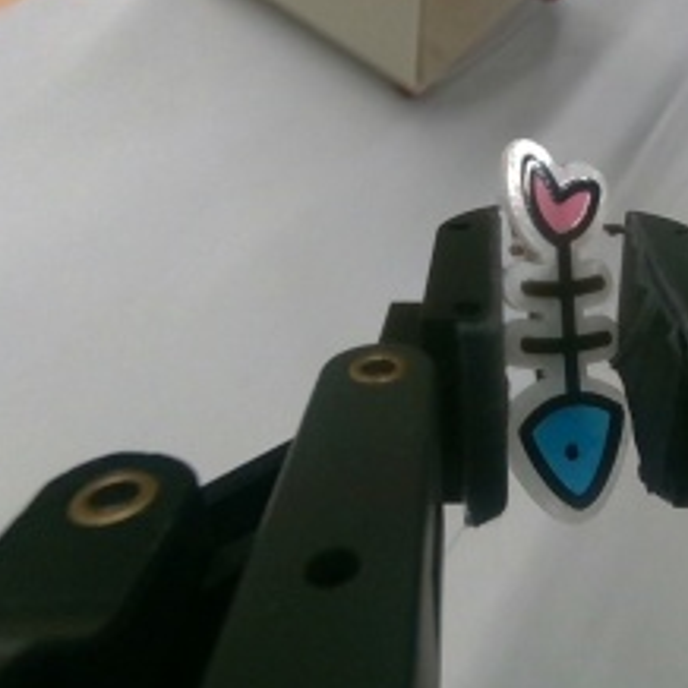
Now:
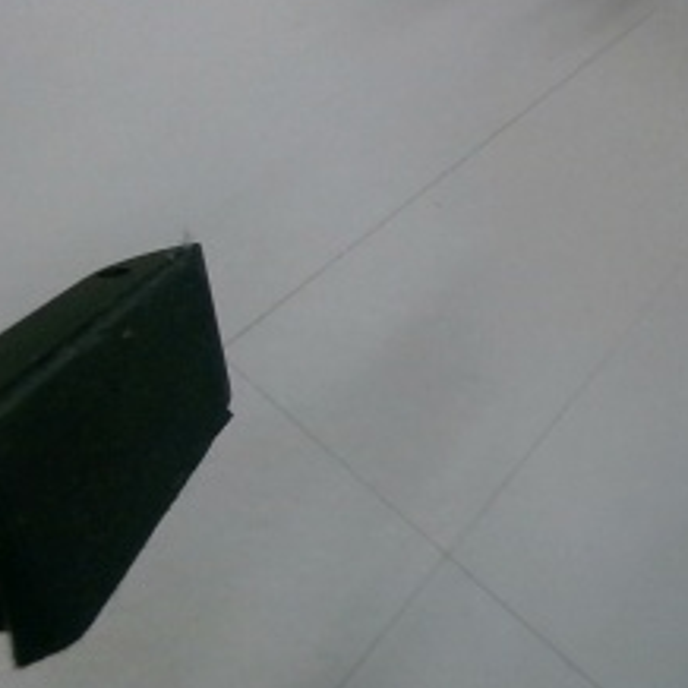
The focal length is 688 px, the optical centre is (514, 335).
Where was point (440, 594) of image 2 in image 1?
out of view
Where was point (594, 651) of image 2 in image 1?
out of view
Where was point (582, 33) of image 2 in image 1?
hidden
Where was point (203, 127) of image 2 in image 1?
hidden
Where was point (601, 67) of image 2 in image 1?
hidden
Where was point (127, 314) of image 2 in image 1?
on the gripper
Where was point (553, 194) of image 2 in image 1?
[565, 560]
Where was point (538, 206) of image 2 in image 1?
[550, 585]
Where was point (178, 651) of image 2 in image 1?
out of view
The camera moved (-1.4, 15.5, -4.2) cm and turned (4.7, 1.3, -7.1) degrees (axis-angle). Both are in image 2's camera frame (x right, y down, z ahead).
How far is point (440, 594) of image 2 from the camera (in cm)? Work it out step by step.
Same point in image 1: out of view, so can't triangulate
Estimated depth ~ 18.9 cm
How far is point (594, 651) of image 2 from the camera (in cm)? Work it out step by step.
Same point in image 1: out of view, so can't triangulate
Estimated depth ~ 19.1 cm
